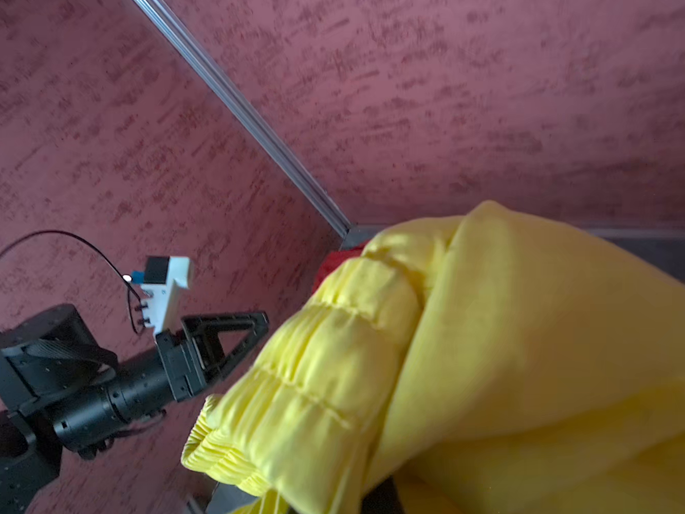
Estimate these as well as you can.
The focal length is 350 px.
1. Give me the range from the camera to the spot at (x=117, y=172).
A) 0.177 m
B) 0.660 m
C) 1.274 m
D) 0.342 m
B
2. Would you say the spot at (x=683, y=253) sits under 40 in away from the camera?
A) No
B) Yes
B
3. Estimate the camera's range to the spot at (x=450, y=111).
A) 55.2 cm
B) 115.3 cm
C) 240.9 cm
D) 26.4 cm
A
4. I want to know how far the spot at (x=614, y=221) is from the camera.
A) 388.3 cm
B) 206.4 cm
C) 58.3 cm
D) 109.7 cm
C
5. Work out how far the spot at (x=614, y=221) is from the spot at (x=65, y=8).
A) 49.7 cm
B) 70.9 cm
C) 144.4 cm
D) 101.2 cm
D
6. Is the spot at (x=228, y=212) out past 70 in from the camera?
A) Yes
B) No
B
